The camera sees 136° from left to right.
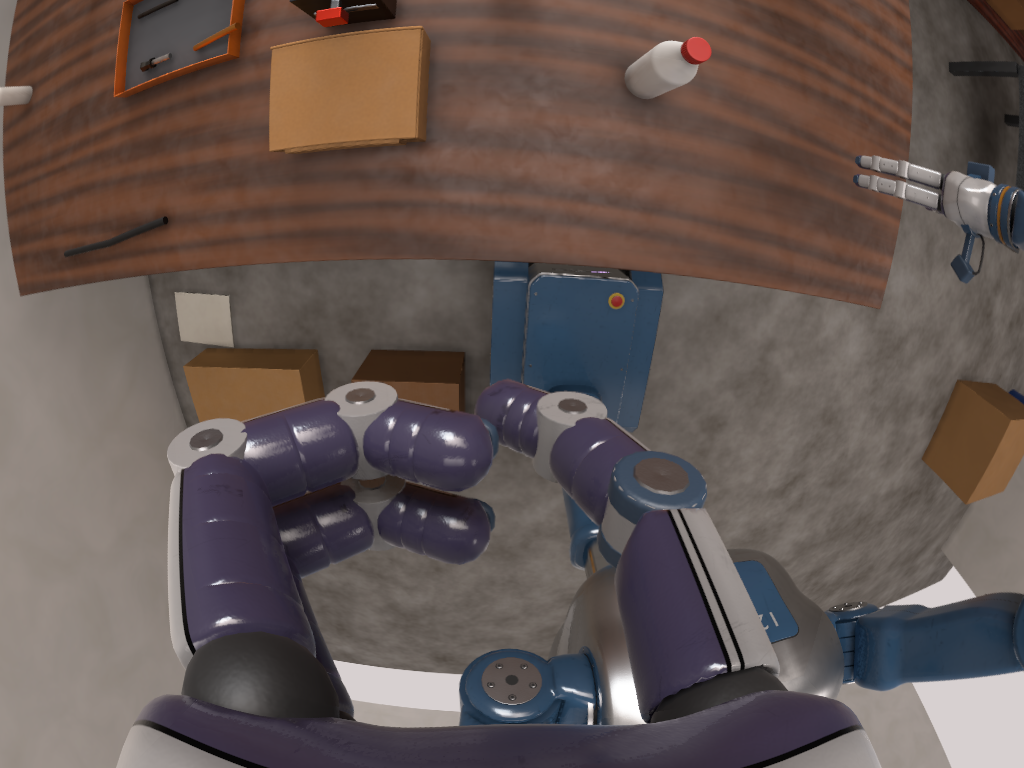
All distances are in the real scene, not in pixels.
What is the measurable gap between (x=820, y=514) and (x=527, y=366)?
84.91 inches

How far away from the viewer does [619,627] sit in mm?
375

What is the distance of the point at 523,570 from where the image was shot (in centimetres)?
212.5

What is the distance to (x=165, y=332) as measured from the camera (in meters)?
1.458

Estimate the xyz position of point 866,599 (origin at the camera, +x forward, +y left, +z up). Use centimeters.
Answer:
(276.4, -338.1, -205.5)

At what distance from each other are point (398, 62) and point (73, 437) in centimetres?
161.5

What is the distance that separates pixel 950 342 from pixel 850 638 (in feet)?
8.109

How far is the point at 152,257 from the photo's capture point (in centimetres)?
59.1

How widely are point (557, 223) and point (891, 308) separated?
6.349ft

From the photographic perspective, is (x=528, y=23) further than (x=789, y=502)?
No

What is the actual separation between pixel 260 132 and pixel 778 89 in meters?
0.831

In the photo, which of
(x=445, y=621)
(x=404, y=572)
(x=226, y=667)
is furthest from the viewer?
(x=445, y=621)

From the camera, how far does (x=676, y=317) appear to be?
149.7 cm

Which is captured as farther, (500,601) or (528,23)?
(500,601)

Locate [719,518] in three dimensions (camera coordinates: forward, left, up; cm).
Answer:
(200.4, -108.4, -70.3)

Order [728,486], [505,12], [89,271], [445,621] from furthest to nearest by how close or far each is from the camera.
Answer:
1. [445,621]
2. [728,486]
3. [89,271]
4. [505,12]

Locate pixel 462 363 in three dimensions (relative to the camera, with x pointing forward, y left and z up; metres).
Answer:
(1.458, 0.168, 0.070)

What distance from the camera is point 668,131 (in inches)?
21.23

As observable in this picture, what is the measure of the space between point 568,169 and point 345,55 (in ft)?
1.167

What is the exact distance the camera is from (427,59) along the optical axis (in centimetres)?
47.1

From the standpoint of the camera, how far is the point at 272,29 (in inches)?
17.12

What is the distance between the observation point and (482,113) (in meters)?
0.529
